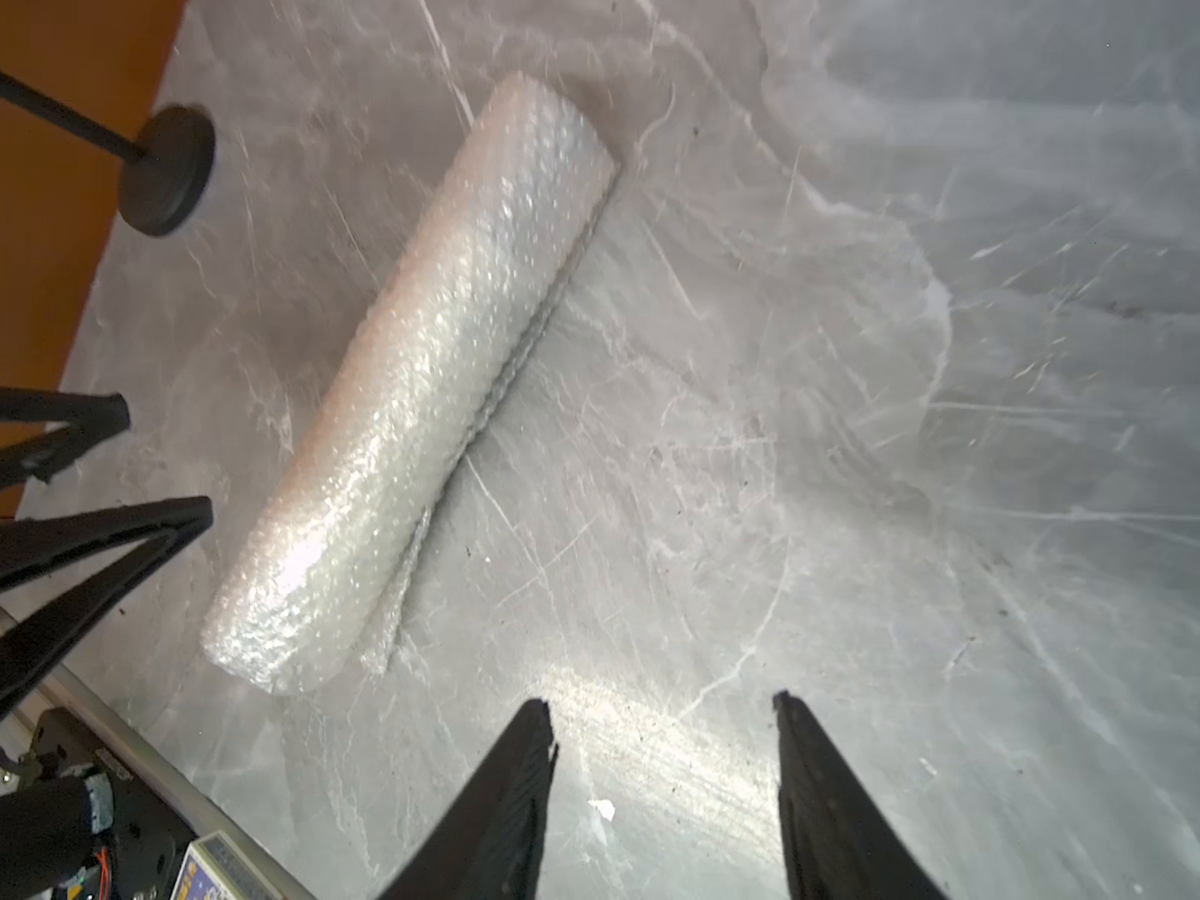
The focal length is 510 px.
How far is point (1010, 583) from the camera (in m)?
0.19
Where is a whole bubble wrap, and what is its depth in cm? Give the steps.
Position in the image: (426, 375)
Endpoints: (269, 691), (577, 109)
Size in pixels = √((577 − 269)² + (691 − 109)²) = 658 px
True size ≈ 31.5 cm
Depth = focal length × true size ÷ size in pixels = 510 × 31.5 ÷ 658 = 24.4 cm
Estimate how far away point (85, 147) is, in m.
0.47
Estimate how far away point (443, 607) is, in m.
0.29
